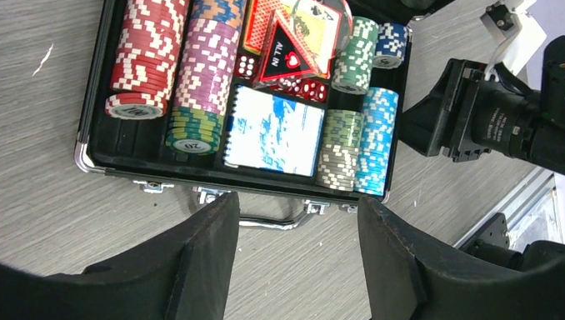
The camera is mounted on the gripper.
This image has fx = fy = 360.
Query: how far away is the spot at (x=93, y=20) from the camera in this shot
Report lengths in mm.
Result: Roughly 267 millimetres from the viewpoint.
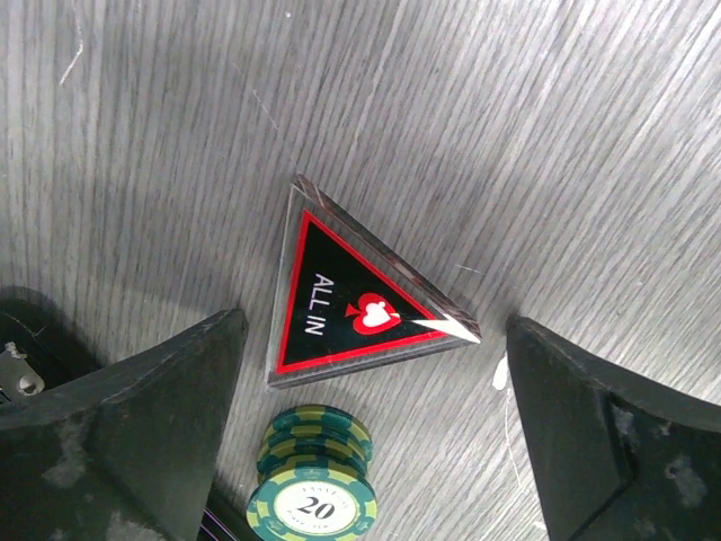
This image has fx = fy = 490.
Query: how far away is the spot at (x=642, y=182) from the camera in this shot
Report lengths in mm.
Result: Roughly 126 millimetres from the viewpoint.
